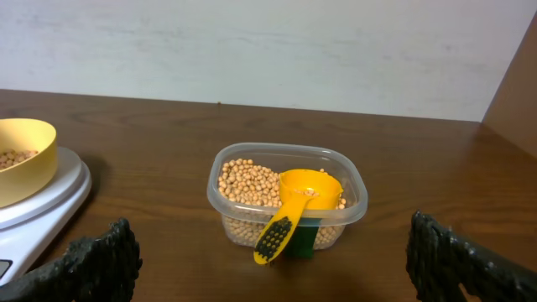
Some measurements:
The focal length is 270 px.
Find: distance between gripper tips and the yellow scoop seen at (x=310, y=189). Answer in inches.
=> 8.6 inches
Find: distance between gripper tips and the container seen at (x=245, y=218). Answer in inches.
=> 5.7 inches
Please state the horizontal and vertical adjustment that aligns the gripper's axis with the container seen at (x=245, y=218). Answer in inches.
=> left 0.7 inches, down 3.2 inches
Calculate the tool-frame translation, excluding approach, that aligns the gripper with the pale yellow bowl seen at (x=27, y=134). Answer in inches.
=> left 10.8 inches, down 1.6 inches
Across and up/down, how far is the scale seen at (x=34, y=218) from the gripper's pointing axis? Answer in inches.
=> left 9.0 inches, down 4.0 inches
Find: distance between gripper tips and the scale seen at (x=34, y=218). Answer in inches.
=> 11.3 inches
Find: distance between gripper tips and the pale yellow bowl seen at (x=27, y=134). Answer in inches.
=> 13.8 inches
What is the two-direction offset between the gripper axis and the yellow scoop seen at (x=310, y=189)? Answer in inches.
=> right 1.9 inches, down 3.8 inches
